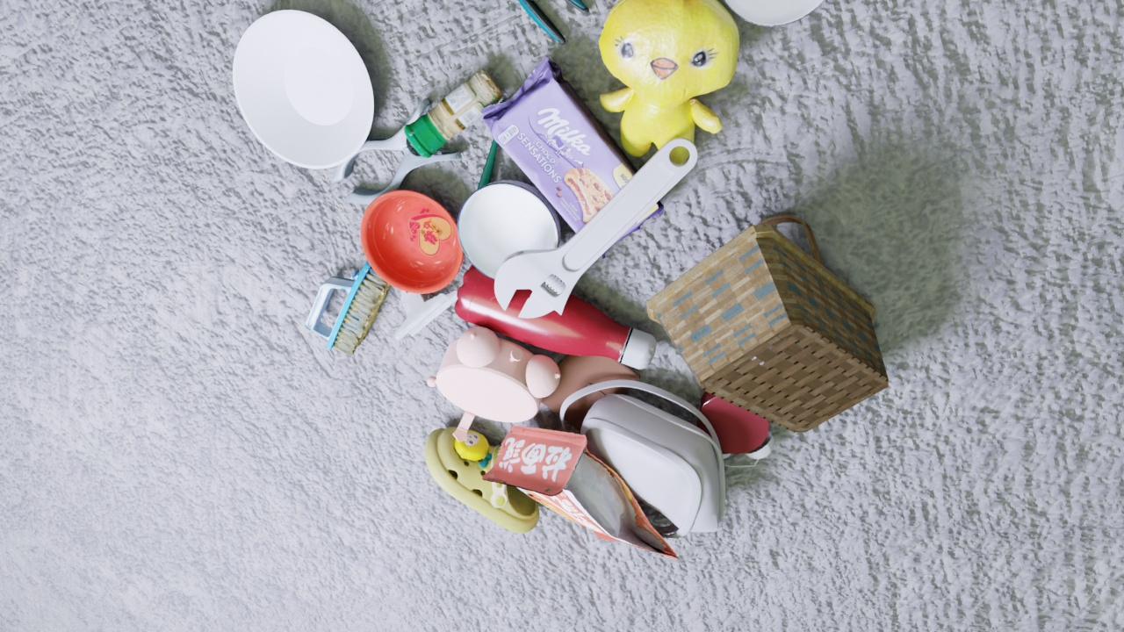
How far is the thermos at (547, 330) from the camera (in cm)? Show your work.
Opposite edges: (457, 293), (655, 349)
Actual size across the line of sight ~ 24.2 cm
Apparent size = sqrt((655 - 457)**2 + (349 - 293)**2) = 206 px
Focal length ~ 810 px
Distance from the camera = focal length * actual size / apparent size = 810 * 24.2 / 206 = 95.2 cm
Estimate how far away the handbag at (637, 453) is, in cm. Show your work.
Opposite edges: (576, 390), (717, 529)
Actual size across the line of sight ~ 24.7 cm
Apparent size = sqrt((717 - 576)**2 + (529 - 390)**2) = 198 px
Distance from the camera = focal length * actual size / apparent size = 810 * 24.7 / 198 = 101.0 cm
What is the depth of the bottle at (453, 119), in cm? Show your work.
Opposite edges: (409, 147), (494, 82)
Actual size across the line of sight ~ 11.6 cm
Apparent size = sqrt((494 - 409)**2 + (147 - 82)**2) = 107 px
Distance from the camera = focal length * actual size / apparent size = 810 * 11.6 / 107 = 87.8 cm
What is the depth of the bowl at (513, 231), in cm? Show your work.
Opposite edges: (464, 252), (553, 209)
Actual size across the line of sight ~ 11.3 cm
Apparent size = sqrt((553 - 464)**2 + (252 - 209)**2) = 99 px
Distance from the camera = focal length * actual size / apparent size = 810 * 11.3 / 99 = 92.5 cm
